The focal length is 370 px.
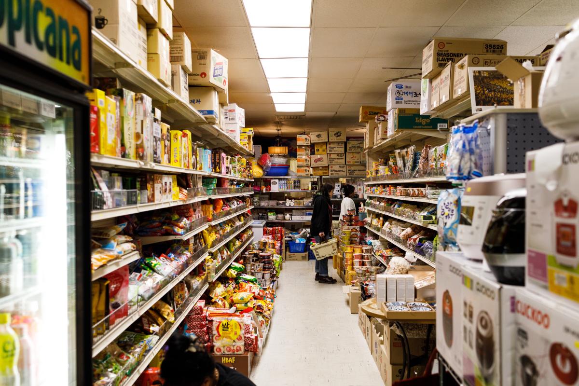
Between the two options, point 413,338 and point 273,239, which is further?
point 273,239

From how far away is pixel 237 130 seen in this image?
5.50m

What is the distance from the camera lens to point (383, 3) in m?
3.49

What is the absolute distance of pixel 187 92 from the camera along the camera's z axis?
3424 millimetres

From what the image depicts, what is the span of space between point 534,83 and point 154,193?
2.28 metres

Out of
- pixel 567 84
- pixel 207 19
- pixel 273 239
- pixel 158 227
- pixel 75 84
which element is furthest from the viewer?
pixel 273 239

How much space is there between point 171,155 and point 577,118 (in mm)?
2628

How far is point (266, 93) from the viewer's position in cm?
683

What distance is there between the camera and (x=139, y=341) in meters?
2.46

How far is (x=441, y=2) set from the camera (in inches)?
137

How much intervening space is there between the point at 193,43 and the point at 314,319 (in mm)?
3932

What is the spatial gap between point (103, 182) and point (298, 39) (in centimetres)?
309

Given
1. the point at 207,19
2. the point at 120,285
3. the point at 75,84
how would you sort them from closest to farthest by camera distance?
the point at 75,84, the point at 120,285, the point at 207,19

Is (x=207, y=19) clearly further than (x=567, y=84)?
Yes

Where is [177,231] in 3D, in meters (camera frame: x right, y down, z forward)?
(-0.91, 0.32, 3.04)

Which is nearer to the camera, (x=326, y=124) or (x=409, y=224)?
(x=409, y=224)

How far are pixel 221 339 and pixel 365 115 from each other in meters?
5.07

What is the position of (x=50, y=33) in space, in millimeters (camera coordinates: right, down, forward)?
(-658, -441, 1029)

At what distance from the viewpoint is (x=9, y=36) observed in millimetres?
886

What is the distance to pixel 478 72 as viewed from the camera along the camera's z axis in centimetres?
258

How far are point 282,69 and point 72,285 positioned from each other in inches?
183

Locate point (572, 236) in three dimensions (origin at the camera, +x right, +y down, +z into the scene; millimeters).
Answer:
(656, 100, 867)

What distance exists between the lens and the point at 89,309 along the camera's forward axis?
1.27 m
